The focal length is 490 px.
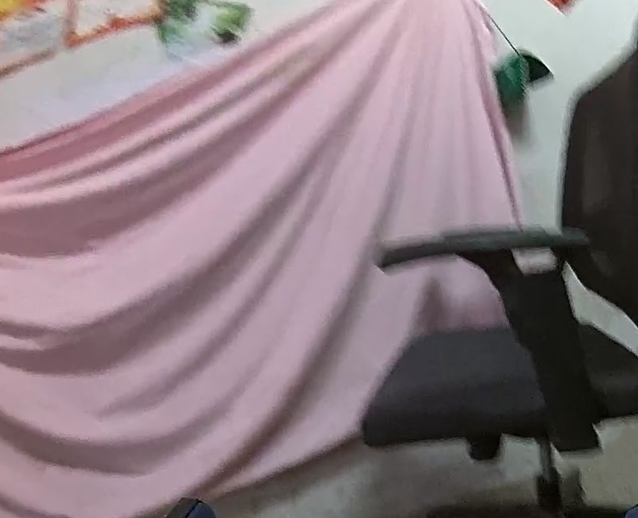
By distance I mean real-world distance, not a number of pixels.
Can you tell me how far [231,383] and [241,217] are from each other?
1.197ft

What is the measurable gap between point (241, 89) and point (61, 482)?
39.92 inches

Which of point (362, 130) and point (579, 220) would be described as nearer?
point (579, 220)

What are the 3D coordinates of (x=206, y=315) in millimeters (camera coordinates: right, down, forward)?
(-250, 118, 1059)

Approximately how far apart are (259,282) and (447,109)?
0.60 metres

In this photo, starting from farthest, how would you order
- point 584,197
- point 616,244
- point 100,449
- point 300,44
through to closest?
point 300,44, point 100,449, point 584,197, point 616,244

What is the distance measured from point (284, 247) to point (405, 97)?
0.46 meters

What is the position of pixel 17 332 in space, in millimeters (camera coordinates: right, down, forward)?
(-723, 127, 988)

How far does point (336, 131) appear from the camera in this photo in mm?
1111

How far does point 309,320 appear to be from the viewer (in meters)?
1.07

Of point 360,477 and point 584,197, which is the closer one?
point 584,197

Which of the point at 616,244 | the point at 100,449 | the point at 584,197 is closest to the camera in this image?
the point at 616,244

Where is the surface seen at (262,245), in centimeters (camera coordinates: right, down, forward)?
(-12.6, -3.2, 108.4)

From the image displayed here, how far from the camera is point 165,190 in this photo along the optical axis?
1077mm

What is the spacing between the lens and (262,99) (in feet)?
3.62

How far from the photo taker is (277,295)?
3.568 feet

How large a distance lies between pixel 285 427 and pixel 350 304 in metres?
0.32

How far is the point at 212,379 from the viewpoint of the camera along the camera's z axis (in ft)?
3.44

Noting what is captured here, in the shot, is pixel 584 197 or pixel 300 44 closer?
pixel 584 197

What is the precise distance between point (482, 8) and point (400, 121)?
43.5 cm

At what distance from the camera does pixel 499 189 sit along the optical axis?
109.7 cm

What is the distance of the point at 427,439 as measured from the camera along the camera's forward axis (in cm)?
58.3

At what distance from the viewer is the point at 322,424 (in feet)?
3.50
